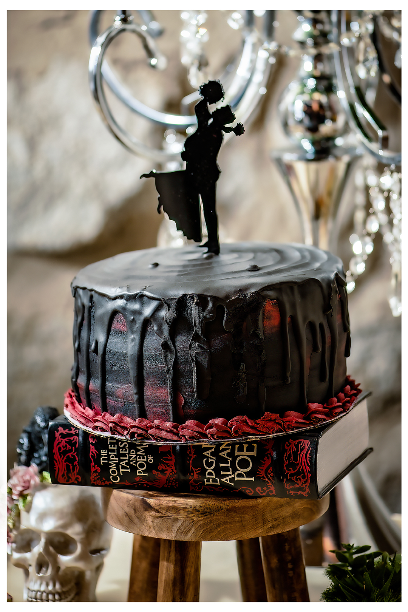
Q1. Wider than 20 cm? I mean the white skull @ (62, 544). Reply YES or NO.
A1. NO

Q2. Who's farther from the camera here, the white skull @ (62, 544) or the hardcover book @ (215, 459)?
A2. The white skull, it's more distant.

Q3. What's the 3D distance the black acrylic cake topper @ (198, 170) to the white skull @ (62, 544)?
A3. My estimate is 37 cm.

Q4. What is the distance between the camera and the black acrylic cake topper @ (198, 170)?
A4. It's about 77 cm away.

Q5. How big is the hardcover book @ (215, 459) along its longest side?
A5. Approximately 25 cm.

